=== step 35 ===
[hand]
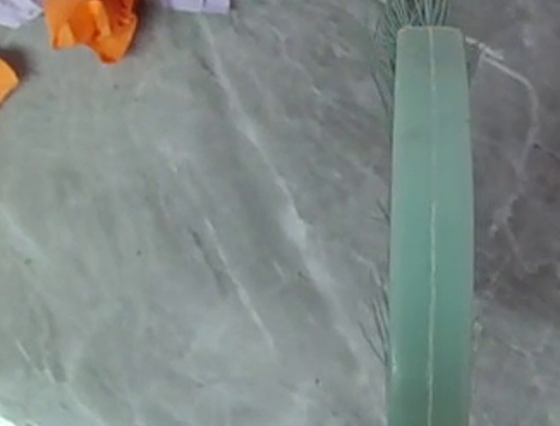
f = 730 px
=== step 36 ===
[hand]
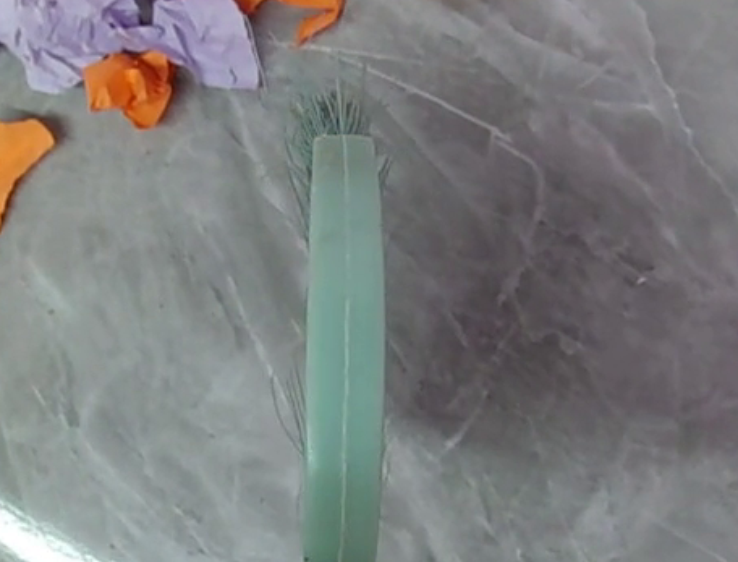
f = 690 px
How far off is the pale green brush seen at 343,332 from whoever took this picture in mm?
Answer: 80 millimeters from the camera.
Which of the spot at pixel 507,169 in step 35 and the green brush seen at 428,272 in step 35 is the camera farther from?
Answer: It's the spot at pixel 507,169 in step 35.
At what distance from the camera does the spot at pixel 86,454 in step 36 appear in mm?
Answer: Roughly 254 millimeters from the viewpoint.
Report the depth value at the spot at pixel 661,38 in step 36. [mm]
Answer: Approximately 286 millimeters.
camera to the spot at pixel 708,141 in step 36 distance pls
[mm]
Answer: It's 278 millimeters away.
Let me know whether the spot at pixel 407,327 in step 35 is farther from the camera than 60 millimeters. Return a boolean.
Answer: true
